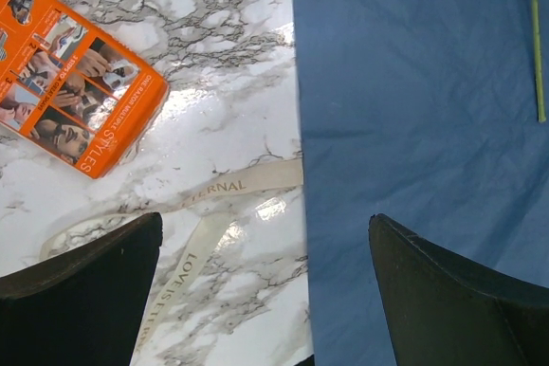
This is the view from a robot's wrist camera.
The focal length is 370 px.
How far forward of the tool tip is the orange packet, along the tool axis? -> 15.5 cm
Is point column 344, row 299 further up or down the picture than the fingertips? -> down
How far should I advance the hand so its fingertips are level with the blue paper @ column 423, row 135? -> 18.7 cm
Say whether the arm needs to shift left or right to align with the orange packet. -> left
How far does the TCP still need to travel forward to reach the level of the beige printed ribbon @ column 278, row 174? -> 14.3 cm
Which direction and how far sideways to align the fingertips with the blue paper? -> right 15.0 cm
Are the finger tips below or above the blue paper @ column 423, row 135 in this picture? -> below
